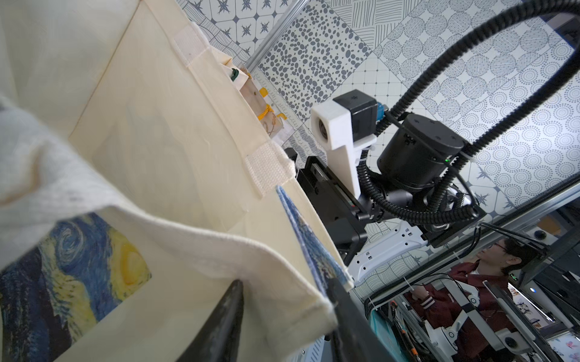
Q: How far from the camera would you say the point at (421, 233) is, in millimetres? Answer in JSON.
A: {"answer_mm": 463}
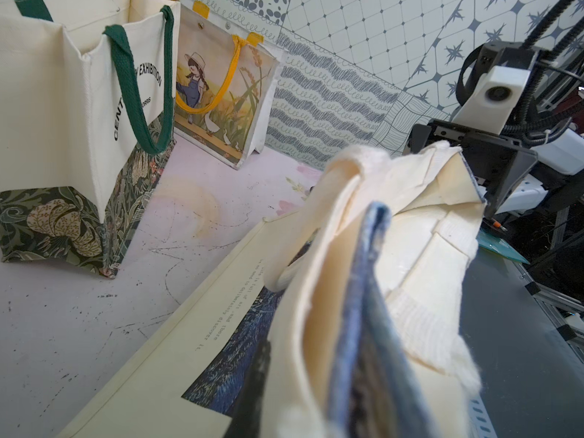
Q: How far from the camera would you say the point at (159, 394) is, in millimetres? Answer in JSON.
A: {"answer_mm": 247}
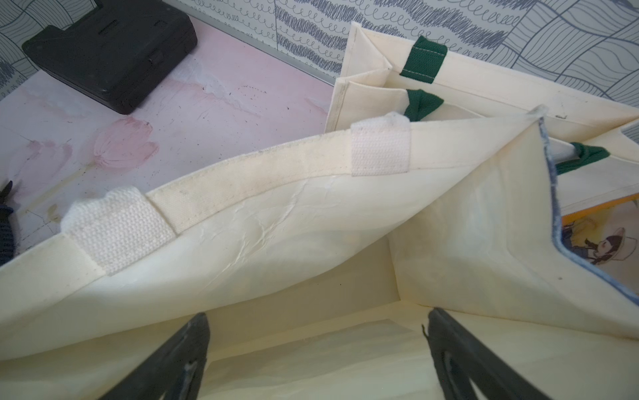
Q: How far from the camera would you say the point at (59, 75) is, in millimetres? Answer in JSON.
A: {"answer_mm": 399}
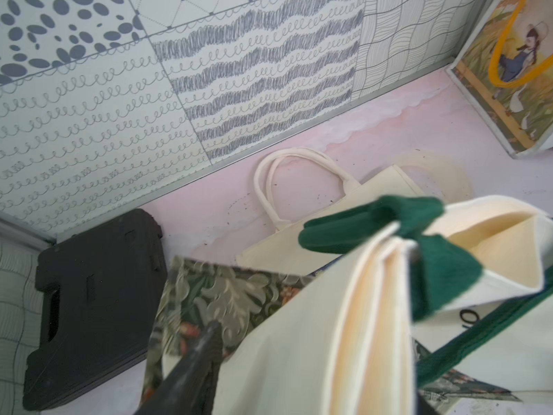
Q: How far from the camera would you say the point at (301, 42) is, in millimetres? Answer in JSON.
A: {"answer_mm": 455}
